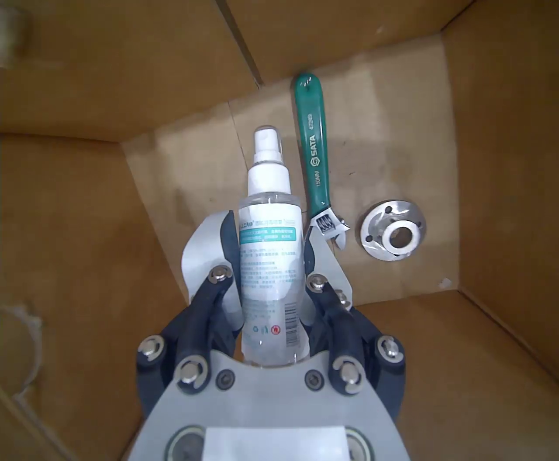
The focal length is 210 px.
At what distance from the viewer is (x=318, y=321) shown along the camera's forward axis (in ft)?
0.28

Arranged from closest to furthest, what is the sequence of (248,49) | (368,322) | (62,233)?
(368,322) < (248,49) < (62,233)

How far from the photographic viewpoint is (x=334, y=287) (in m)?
0.10

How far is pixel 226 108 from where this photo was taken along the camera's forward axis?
0.18 meters

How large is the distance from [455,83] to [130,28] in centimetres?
20.5

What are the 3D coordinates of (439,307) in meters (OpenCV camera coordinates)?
(0.151, 0.068, 0.182)

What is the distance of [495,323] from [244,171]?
24.0 centimetres

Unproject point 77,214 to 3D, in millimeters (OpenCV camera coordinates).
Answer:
(-149, -14, 151)

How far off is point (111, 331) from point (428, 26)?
31.8cm

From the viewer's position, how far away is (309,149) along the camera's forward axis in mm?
171

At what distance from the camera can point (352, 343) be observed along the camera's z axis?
0.07m

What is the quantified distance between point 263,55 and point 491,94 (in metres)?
0.14

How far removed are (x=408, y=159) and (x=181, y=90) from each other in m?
0.18

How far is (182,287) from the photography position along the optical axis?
0.783ft

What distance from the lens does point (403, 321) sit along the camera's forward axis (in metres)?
0.18

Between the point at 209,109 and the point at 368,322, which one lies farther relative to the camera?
the point at 209,109

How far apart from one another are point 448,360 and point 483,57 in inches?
7.84

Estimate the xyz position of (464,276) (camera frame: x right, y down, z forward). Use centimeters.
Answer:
(17.7, 4.0, 18.3)

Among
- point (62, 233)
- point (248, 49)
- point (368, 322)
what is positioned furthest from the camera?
point (62, 233)

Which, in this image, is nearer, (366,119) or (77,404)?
(77,404)

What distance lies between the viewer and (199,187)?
0.673 feet

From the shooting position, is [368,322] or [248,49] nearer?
[368,322]

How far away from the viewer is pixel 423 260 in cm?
19.4
